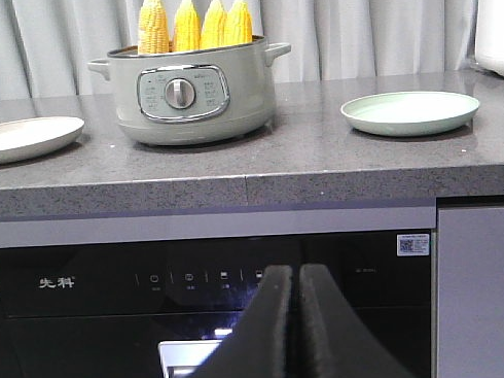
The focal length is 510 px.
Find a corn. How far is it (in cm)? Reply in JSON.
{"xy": [151, 27], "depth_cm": 80.1}
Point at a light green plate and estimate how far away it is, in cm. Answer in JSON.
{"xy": [396, 113], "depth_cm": 79.9}
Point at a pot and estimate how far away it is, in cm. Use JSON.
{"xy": [205, 96], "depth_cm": 68.5}
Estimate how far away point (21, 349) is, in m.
0.747
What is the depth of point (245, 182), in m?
0.614
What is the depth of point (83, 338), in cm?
73.3
